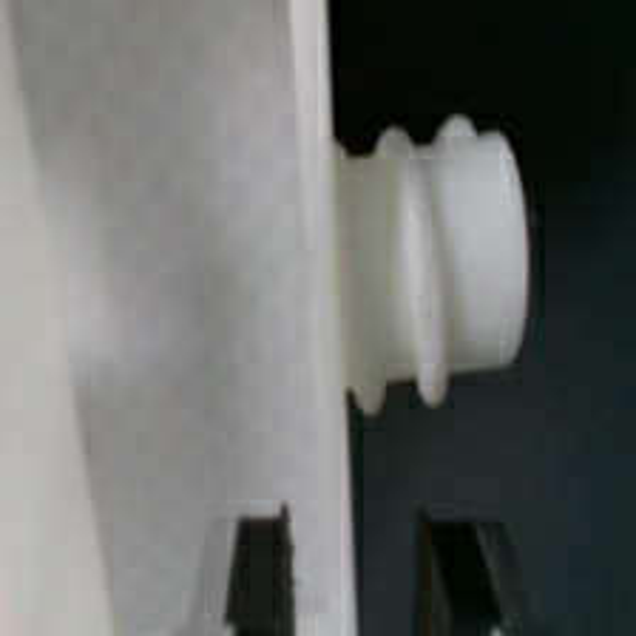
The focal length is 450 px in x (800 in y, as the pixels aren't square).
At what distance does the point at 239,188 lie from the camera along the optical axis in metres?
0.10

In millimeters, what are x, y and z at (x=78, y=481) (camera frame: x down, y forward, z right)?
(23, 108, -59)

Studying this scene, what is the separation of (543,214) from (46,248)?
4.33 inches

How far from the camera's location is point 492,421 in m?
0.11

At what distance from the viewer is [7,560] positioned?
8.3 cm

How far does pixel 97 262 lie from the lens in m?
0.10

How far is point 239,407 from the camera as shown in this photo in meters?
0.11

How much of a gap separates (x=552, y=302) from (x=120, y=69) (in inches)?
3.91

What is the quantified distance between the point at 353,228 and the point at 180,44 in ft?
0.16

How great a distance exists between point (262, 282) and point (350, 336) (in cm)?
3.8

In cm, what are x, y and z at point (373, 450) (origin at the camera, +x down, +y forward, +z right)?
(1.9, 11.1, 1.3)

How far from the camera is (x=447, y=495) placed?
0.373 feet

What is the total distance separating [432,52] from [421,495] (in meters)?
0.06

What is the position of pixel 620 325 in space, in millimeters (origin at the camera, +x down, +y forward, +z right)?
(2, 105, 70)

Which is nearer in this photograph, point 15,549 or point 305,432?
point 15,549

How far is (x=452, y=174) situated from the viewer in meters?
0.07

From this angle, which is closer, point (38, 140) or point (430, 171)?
point (430, 171)

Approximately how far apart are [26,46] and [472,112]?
93mm

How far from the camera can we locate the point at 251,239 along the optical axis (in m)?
0.10

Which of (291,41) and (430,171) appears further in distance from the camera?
(291,41)

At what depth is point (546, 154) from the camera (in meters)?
0.10
